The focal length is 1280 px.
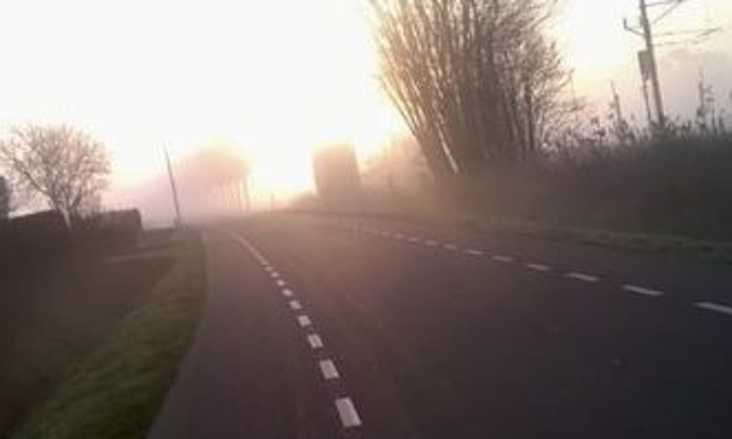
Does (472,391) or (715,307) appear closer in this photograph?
(472,391)

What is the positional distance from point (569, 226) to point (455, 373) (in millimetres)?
22213

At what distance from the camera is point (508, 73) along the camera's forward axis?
4842 centimetres

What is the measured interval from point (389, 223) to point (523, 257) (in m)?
24.0

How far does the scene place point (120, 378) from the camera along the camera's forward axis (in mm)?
14669

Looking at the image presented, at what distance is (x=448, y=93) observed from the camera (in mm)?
49956

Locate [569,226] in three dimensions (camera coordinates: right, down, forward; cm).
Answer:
(529, 18, 3329)

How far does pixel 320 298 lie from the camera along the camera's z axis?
2173 centimetres

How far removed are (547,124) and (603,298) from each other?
34.4 metres

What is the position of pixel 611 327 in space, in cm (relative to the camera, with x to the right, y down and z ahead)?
(254, 112, 1320)

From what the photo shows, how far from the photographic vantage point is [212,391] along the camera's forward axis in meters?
12.8

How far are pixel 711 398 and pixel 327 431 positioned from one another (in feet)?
9.40

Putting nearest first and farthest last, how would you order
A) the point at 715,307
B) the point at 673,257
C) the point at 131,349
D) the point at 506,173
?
the point at 715,307
the point at 131,349
the point at 673,257
the point at 506,173

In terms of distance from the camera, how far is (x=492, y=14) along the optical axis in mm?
48337

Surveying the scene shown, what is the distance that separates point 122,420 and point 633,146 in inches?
969

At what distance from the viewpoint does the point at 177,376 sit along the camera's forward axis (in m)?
14.3

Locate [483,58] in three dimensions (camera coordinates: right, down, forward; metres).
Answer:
(4.40, -6.00, 48.27)

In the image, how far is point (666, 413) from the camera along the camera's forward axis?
8646 millimetres

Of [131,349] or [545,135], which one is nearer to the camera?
[131,349]

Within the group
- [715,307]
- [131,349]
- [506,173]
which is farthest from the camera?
[506,173]

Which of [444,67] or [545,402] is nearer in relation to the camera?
[545,402]

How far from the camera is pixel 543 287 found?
59.6ft

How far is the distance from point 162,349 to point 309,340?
7.06 ft
